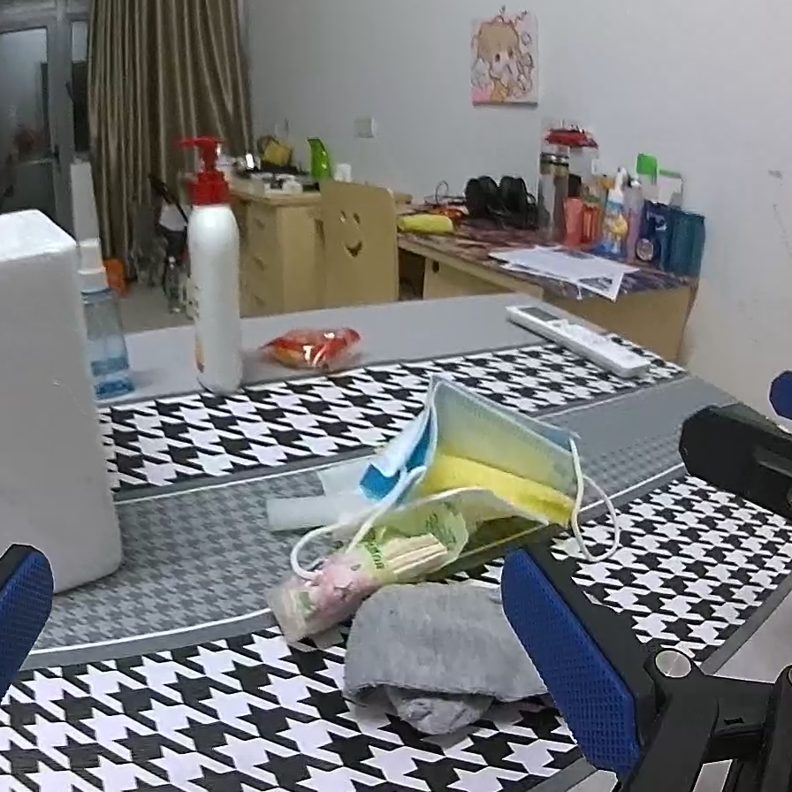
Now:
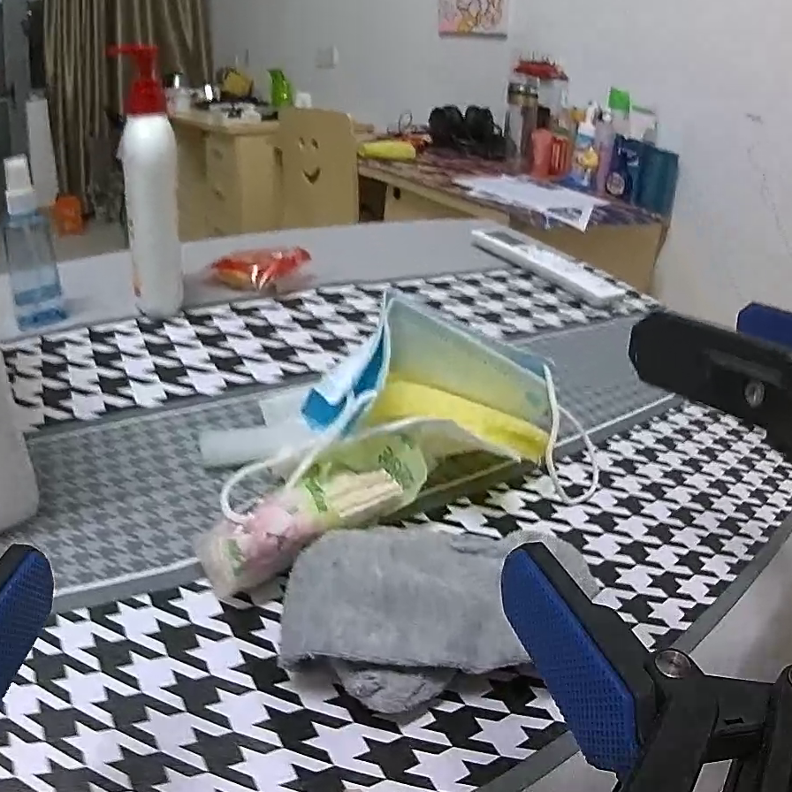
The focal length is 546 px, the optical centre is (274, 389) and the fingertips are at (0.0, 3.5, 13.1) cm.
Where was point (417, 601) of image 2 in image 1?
[460, 642]
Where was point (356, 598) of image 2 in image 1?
[409, 638]
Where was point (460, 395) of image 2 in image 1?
[497, 468]
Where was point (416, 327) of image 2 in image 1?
[460, 408]
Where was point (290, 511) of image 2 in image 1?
[353, 568]
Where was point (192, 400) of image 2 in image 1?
[256, 471]
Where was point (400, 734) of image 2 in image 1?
[443, 756]
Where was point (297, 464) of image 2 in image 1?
[356, 529]
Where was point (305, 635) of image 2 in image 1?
[366, 668]
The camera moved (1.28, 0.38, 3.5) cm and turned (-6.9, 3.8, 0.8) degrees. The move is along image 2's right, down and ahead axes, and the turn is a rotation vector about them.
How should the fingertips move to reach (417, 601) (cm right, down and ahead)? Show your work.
In image 1: (460, 642)
Lens distortion: too large to triangulate
Depth ≈ 15.7 cm
Right of the camera ≈ 4.4 cm
Down from the camera ≈ 6.6 cm
From the fingertips = (right, down, depth) - fingertips = (4.4, 6.6, 15.7) - (0.0, 3.5, 13.1) = (4.4, 3.1, 2.6) cm
Between the fingers? no
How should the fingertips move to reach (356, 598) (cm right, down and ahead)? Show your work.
In image 1: (409, 638)
Lens distortion: too large to triangulate
Depth ≈ 15.5 cm
Right of the camera ≈ 2.5 cm
Down from the camera ≈ 6.3 cm
From the fingertips = (right, down, depth) - fingertips = (2.5, 6.3, 15.5) - (0.0, 3.5, 13.1) = (2.5, 2.8, 2.4) cm
Between the fingers? no
